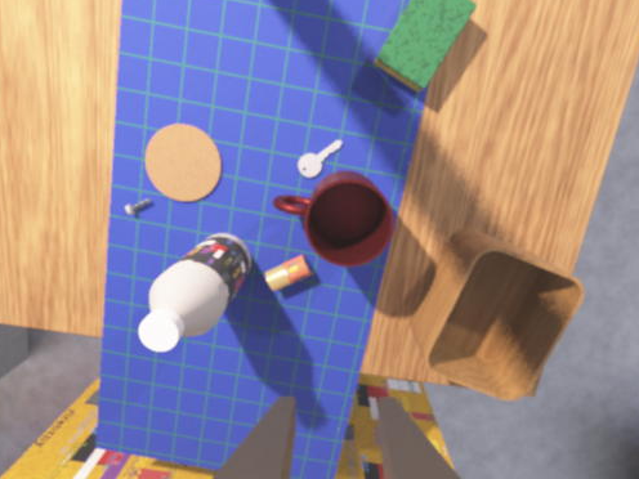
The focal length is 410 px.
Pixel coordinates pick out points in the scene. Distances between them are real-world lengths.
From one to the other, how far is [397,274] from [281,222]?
156mm

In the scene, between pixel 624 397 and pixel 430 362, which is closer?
pixel 430 362

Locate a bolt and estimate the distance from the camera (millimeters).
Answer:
[134, 207], 479 millimeters

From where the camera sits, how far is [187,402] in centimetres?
55.0

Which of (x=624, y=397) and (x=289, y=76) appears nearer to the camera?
(x=289, y=76)

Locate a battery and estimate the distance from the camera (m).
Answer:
(289, 273), 0.474 m

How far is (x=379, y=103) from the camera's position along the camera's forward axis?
450mm

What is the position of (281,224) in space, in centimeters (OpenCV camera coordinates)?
(-4.5, -1.8, 48.6)

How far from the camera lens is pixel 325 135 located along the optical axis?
0.460 metres

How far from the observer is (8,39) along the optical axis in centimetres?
44.8

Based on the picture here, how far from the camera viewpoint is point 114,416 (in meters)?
0.559

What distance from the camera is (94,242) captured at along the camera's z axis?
50.1 cm

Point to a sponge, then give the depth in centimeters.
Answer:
[424, 37], 40.4 centimeters

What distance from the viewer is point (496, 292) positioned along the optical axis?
0.497m

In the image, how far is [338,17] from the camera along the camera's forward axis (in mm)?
430

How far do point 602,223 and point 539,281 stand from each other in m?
1.110

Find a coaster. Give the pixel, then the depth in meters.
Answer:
(183,162), 0.468 meters

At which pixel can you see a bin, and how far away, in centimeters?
[492, 314], 50.4 centimeters

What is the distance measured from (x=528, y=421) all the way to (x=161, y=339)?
5.439 ft

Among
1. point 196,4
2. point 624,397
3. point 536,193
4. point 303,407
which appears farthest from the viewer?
point 624,397

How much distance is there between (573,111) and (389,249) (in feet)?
0.824

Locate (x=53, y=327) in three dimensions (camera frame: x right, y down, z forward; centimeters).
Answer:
(-34.8, 11.5, 53.1)

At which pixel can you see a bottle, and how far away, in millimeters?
(195, 291), 346 millimeters
